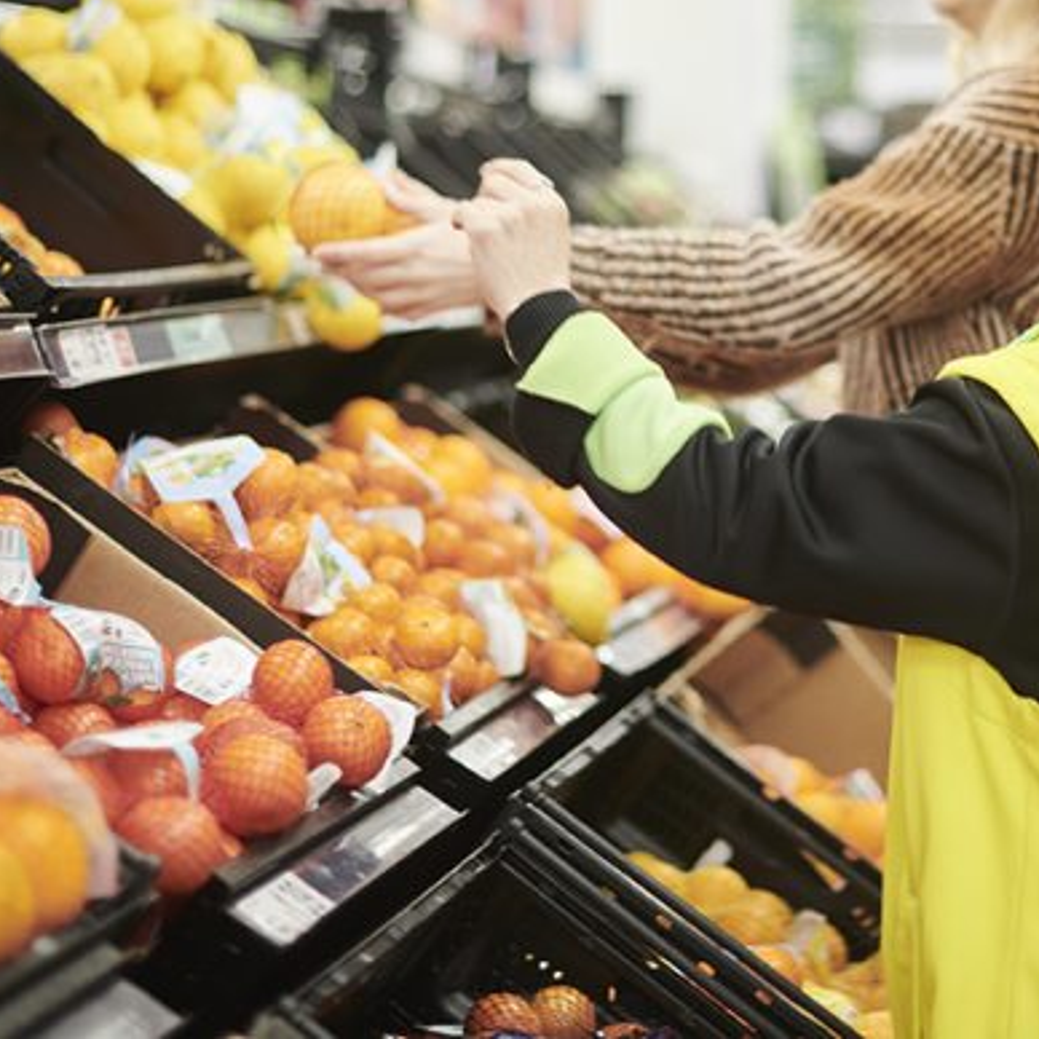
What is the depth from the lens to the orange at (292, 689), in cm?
186.0
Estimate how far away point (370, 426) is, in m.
2.797
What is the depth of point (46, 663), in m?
1.771
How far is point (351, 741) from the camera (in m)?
1.794
